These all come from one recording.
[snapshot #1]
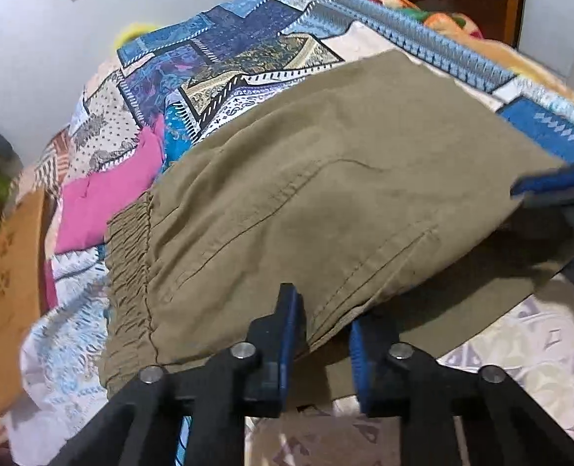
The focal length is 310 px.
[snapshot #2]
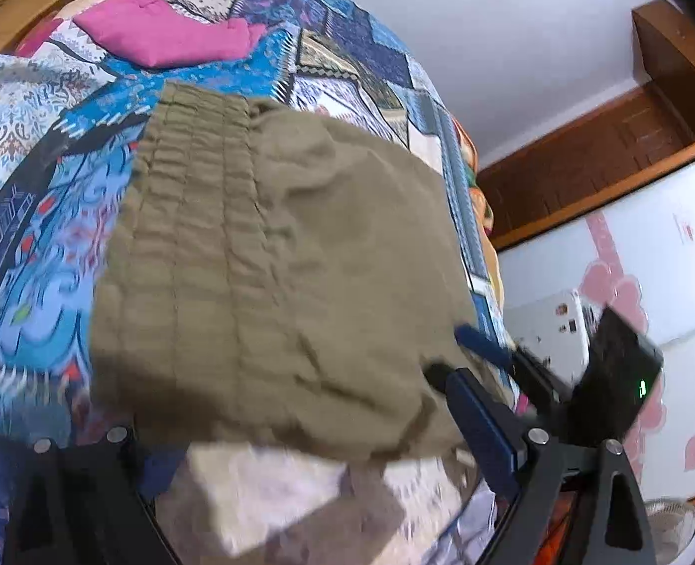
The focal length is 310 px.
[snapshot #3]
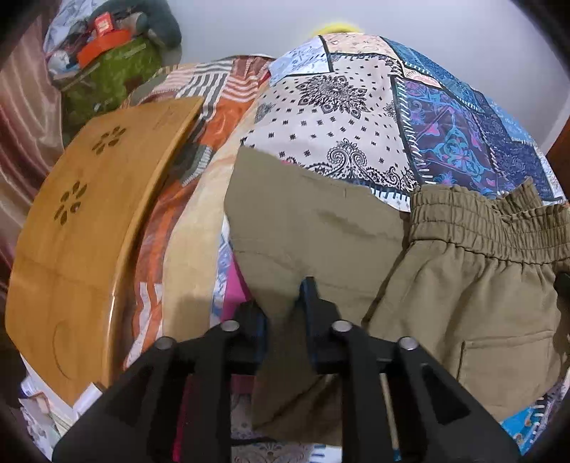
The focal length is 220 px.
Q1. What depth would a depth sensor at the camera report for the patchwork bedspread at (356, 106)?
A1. approximately 22.9 centimetres

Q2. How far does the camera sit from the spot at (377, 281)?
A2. approximately 12.7 centimetres

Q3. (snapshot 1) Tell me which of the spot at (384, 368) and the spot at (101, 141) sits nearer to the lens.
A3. the spot at (384, 368)

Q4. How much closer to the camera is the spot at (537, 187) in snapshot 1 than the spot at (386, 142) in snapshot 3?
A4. 14.4 centimetres

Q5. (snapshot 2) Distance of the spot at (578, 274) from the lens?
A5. approximately 110.8 centimetres

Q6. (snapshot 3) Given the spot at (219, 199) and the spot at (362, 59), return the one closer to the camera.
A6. the spot at (219, 199)

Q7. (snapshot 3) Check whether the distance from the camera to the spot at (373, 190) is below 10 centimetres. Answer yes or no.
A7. no

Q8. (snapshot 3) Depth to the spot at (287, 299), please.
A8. approximately 10.5 centimetres

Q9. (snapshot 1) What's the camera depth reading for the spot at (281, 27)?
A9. approximately 51.0 centimetres

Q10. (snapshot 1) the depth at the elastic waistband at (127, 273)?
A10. approximately 18.0 centimetres

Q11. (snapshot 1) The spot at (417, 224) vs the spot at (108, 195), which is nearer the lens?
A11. the spot at (417, 224)

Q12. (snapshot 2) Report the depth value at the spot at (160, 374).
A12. approximately 8.7 centimetres

